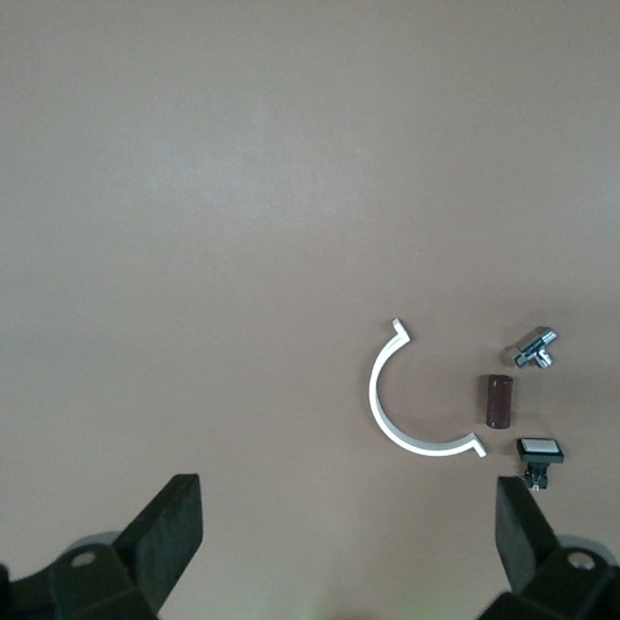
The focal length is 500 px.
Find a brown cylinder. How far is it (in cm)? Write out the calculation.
Location: (500, 384)
Edge pixels: (497, 428), (501, 375)
Span in pixels = √((501 - 497)² + (428 - 375)²) = 53 px
Real span ≈ 6.5 cm
Distance from the camera = focal length · real span / span in pixels = 500 · 6.5 / 53 = 61.3 cm
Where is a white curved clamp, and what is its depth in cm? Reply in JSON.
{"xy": [469, 442], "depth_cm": 61.3}
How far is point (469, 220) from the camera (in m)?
0.59
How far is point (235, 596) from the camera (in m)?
0.69
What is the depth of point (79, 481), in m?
0.67
